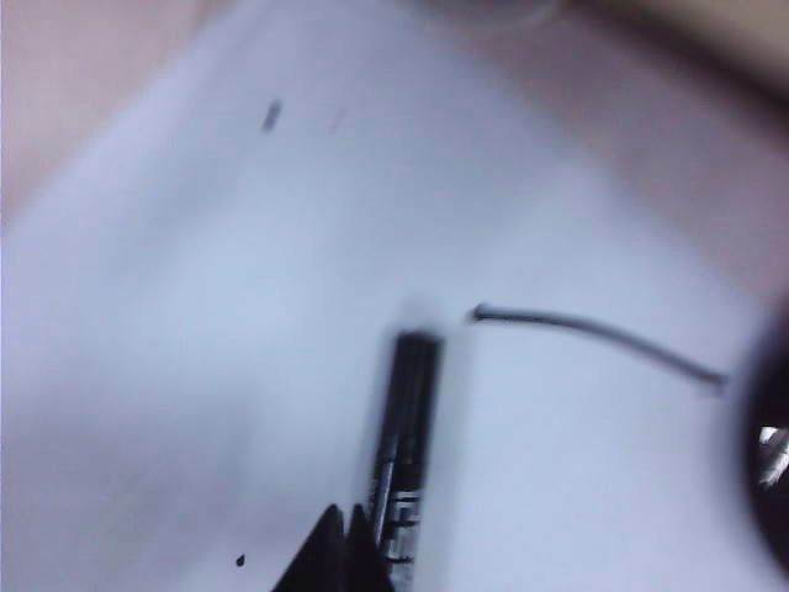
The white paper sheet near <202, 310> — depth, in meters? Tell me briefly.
Its depth is about 0.191 m.
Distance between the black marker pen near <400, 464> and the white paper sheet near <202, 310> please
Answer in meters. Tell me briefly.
Looks like 0.084 m.
